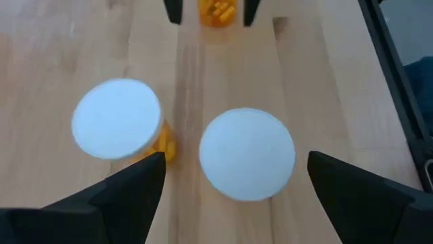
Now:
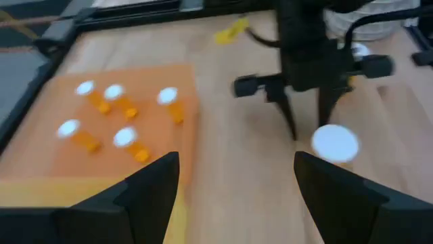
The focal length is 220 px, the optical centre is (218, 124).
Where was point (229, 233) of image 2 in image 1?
out of view
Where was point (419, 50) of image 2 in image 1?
out of view
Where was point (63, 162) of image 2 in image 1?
out of view
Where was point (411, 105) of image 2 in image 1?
[316, 48]
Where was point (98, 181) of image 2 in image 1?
out of view
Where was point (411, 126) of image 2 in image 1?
[309, 82]
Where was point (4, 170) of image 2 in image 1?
out of view
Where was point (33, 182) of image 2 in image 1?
out of view
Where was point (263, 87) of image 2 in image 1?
moved
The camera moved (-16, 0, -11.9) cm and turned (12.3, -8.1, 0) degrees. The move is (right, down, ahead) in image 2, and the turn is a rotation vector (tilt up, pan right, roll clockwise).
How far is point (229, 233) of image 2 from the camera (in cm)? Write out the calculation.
Match in image 1: out of view, so can't triangulate
Depth: about 25.7 cm
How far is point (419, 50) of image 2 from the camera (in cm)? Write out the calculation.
Match in image 1: out of view, so can't triangulate
Depth: about 36.3 cm
